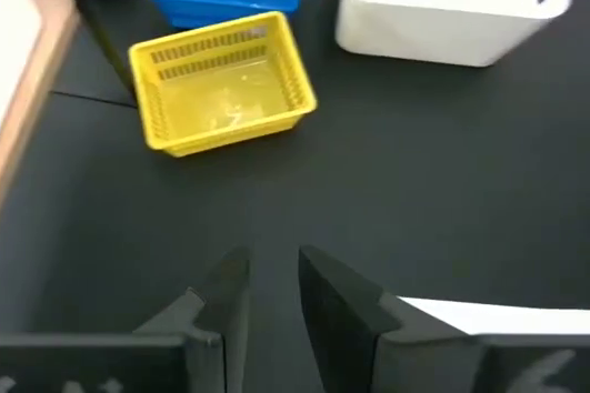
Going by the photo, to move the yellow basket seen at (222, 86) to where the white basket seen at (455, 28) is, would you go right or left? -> Right.
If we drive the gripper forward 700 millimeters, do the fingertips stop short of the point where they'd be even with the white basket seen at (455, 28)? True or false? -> False.
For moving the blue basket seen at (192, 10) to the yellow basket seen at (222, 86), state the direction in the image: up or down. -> Down.
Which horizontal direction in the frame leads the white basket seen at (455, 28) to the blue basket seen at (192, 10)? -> Left.
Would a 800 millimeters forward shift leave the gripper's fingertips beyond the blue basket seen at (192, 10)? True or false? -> True.
